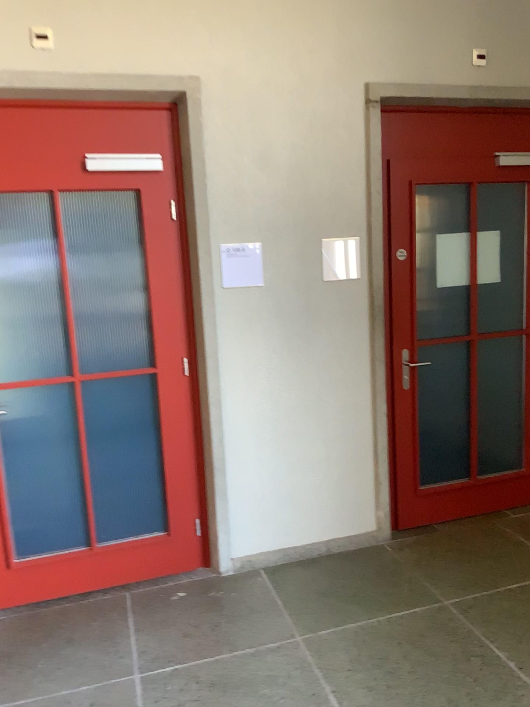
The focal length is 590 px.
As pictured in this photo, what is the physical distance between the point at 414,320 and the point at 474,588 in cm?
141

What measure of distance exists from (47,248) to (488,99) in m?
2.45

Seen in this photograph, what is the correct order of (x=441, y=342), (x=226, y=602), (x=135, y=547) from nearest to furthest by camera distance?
1. (x=226, y=602)
2. (x=135, y=547)
3. (x=441, y=342)

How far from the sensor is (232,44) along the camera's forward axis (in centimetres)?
278

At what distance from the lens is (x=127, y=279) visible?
9.43 feet

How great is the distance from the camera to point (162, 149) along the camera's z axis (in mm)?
2811

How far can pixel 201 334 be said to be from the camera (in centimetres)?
294

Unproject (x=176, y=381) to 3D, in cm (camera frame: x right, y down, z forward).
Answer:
(-44, 18, 300)

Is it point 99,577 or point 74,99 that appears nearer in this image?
point 74,99

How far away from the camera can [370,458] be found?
130 inches

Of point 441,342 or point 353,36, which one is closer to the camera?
point 353,36

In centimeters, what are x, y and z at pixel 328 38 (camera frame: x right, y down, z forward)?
(32, -152, 292)

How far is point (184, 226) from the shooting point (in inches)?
113

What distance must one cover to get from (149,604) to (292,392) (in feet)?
4.11

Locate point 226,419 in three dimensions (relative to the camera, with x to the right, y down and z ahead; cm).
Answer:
(-19, 38, 303)

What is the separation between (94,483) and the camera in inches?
115

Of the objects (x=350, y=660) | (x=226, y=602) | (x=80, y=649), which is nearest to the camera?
(x=350, y=660)

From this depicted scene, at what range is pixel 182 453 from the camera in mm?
3053

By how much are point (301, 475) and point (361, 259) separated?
1.20 meters

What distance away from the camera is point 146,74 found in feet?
8.76

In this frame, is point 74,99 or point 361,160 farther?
point 361,160

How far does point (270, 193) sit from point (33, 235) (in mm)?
1588

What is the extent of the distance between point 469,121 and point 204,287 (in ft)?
5.81
